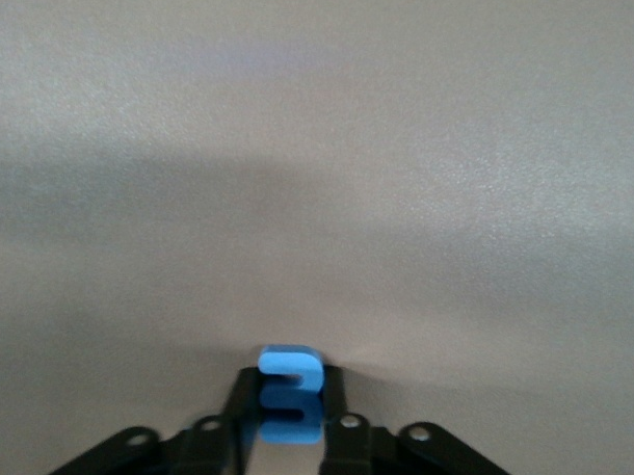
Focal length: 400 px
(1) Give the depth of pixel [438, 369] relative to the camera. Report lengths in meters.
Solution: Around 0.156 m
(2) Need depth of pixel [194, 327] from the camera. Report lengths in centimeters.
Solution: Around 15.5 cm
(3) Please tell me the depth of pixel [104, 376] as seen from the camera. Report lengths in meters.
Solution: Around 0.157 m
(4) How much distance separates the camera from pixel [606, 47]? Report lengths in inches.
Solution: Around 5.6 in
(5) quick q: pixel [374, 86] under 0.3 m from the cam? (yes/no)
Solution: Yes
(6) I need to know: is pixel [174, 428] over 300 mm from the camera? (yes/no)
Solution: No
